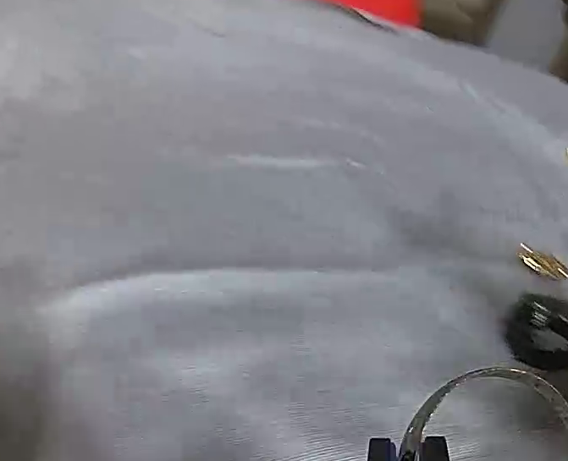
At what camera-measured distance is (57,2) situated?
1.626 feet

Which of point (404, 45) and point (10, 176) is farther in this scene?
point (404, 45)

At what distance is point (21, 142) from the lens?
37.7 cm

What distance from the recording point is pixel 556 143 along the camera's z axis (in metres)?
0.451

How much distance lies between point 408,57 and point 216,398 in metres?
0.491

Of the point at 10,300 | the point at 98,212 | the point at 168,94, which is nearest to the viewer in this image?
the point at 10,300

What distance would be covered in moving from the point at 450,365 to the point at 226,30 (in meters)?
0.482

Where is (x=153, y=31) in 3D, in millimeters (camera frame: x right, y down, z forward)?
(-152, -222, 539)

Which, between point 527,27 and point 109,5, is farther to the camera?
point 527,27

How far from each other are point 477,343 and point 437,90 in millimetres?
343

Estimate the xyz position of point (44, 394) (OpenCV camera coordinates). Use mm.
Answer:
(-115, 70, 217)

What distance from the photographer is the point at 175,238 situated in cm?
29.8

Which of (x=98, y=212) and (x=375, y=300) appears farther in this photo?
(x=98, y=212)

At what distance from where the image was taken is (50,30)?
0.475 m

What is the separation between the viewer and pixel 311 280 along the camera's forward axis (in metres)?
0.279

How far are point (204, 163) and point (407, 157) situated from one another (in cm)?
15.5

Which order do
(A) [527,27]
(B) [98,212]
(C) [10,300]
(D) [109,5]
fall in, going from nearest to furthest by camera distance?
(C) [10,300] < (B) [98,212] < (D) [109,5] < (A) [527,27]

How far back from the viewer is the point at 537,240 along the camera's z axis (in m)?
0.335

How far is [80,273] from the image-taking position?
0.899 ft

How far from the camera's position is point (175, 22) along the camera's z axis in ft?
1.839

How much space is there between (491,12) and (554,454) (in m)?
1.033

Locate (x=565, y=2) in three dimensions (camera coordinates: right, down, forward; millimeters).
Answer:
(580, -537, 951)

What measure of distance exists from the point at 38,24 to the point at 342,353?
46.5cm
